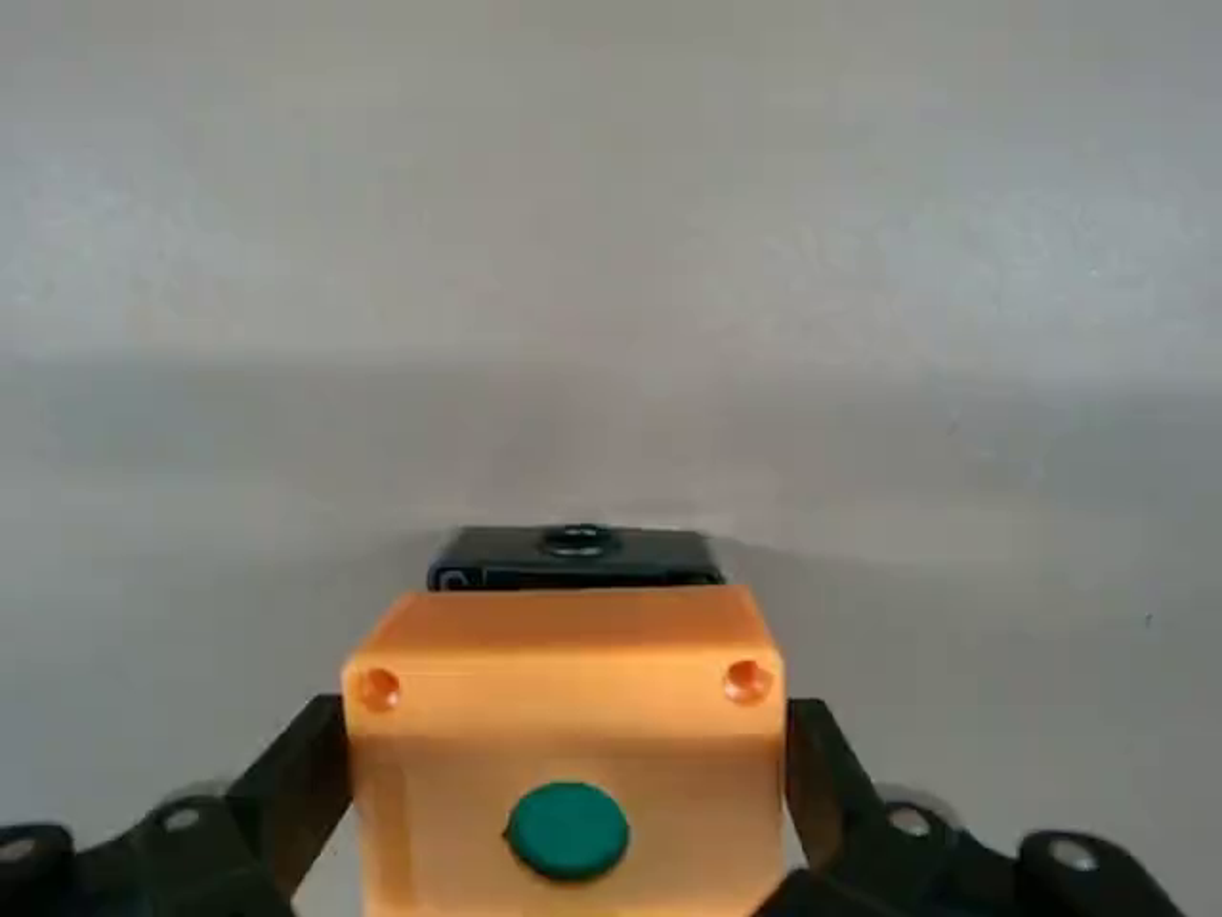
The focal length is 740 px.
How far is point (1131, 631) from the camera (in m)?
0.207
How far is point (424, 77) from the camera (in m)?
0.184
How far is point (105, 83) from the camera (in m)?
0.184
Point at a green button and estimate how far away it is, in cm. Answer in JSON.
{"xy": [566, 830], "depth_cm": 12.8}
